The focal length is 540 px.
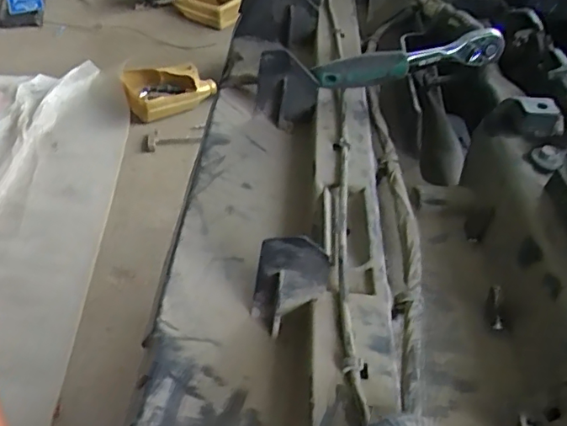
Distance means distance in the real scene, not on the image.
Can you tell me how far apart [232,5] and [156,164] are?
0.884 m

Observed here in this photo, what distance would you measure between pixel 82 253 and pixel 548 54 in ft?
4.032

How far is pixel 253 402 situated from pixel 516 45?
366 mm

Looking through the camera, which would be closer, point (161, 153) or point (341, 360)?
point (341, 360)

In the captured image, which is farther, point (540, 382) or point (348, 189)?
point (348, 189)

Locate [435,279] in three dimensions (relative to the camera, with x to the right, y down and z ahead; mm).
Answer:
(86, 38, 306)

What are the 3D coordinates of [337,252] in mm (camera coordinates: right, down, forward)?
(28, 20, 275)

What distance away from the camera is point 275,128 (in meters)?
0.393

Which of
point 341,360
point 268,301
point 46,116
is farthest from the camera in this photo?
point 46,116

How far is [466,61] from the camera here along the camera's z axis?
41.5cm

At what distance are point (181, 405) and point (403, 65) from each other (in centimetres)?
28.1

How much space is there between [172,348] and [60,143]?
160.3cm

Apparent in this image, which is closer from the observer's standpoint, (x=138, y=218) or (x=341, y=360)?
(x=341, y=360)

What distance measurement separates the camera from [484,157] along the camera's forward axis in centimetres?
34.7

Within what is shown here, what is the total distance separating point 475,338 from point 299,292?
9.7cm

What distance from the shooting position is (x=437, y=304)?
0.952ft

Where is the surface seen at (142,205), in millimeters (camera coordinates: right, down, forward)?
(-414, -21, 1584)

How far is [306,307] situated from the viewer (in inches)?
10.13

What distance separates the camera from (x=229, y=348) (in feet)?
0.830

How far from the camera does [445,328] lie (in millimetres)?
279

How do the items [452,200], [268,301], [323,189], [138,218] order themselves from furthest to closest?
[138,218] > [452,200] > [323,189] > [268,301]

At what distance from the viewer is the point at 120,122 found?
5.730ft

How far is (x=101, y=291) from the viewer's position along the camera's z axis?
4.396ft
